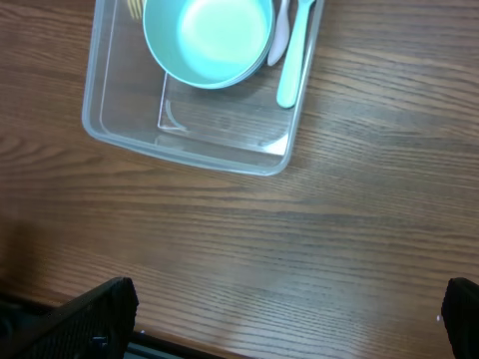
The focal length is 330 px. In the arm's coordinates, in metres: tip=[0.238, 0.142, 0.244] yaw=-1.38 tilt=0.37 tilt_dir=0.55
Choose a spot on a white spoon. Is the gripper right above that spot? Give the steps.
White spoon: pixel (281, 33)
Where the gripper would land: (318, 191)
Error right in the picture ≈ -0.039 m
Error up in the picture ≈ 0.162 m
Picture right, in the arm's axes = (cos(yaw), sin(yaw)) = (cos(-1.38), sin(-1.38)) = (0.190, -0.982)
Picture up, in the arm's axes = (-sin(yaw), cos(yaw)) = (0.982, 0.190)
Move = error right × picture right + error up × picture up = -0.039 × (0.190, -0.982) + 0.162 × (0.982, 0.190) = (0.152, 0.069) m
Target = tip + move = (0.238, 0.142) + (0.152, 0.069) = (0.390, 0.211) m
Distance to move = √(0.152² + 0.069²) = 0.167 m
Lined up (within 0.02 m)? 0.167 ≥ 0.02, so no
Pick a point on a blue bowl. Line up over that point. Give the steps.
Blue bowl: pixel (209, 35)
Where the gripper would land: (318, 191)
Error right in the picture ≈ -0.114 m
Error up in the picture ≈ 0.162 m
Picture right, in the arm's axes = (cos(yaw), sin(yaw)) = (cos(-1.38), sin(-1.38)) = (0.190, -0.982)
Picture up, in the arm's axes = (-sin(yaw), cos(yaw)) = (0.982, 0.190)
Move = error right × picture right + error up × picture up = -0.114 × (0.190, -0.982) + 0.162 × (0.982, 0.190) = (0.137, 0.143) m
Target = tip + move = (0.238, 0.142) + (0.137, 0.143) = (0.375, 0.285) m
Distance to move = √(0.137² + 0.143²) = 0.198 m
Lined up before the move (within 0.02 m)? 0.198 ≥ 0.02, so no
